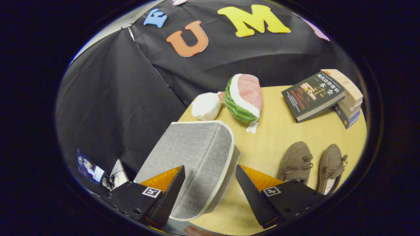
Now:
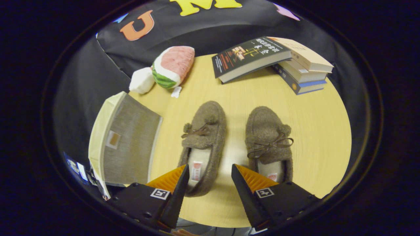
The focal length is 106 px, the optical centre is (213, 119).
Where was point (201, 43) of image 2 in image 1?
[259, 71]
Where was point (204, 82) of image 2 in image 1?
[279, 119]
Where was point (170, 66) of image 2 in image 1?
[250, 99]
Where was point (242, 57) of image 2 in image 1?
[314, 97]
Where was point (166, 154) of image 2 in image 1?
hidden
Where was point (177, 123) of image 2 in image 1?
[260, 159]
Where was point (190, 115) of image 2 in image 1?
[273, 152]
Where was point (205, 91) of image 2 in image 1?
[285, 129]
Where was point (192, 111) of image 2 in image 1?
[276, 149]
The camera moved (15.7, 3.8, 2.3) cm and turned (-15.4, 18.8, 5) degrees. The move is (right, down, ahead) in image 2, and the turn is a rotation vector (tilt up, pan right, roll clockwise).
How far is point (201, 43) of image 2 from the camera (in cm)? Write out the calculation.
In image 1: (259, 71)
Lens distortion: too large to triangulate
Depth: about 46.2 cm
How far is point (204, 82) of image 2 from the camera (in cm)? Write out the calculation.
In image 1: (279, 119)
Lens distortion: too large to triangulate
Depth: about 36.0 cm
